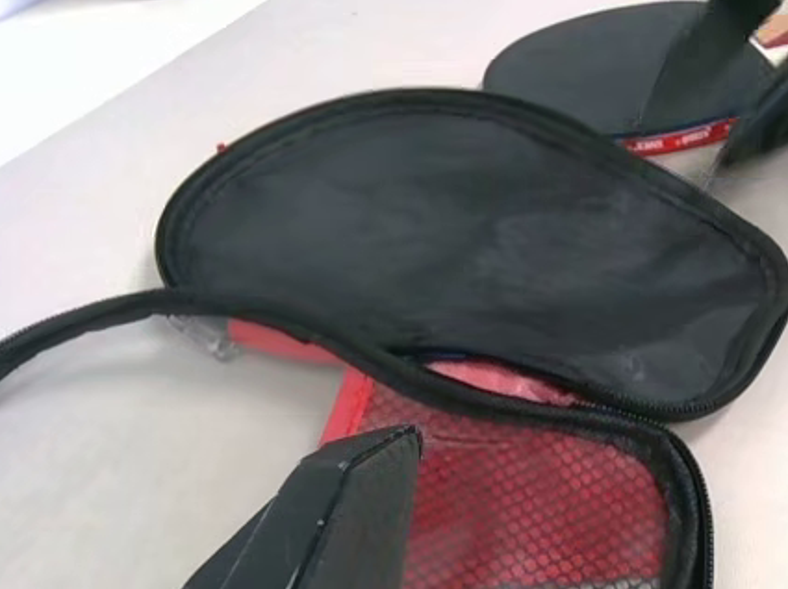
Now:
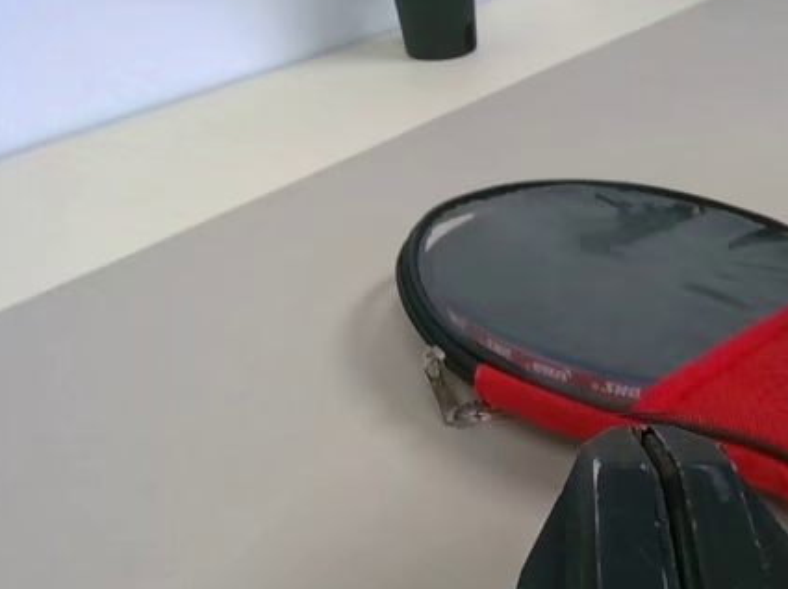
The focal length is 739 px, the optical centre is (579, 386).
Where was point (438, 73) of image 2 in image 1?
[165, 15]
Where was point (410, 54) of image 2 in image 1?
out of view
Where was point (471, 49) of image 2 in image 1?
out of view
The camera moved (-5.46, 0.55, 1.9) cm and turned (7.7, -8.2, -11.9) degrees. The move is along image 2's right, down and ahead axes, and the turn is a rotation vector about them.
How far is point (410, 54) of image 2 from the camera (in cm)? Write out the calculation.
In image 1: out of view, so can't triangulate
Depth ≈ 62.2 cm
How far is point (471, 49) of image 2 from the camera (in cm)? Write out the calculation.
In image 1: out of view, so can't triangulate
Depth ≈ 63.1 cm
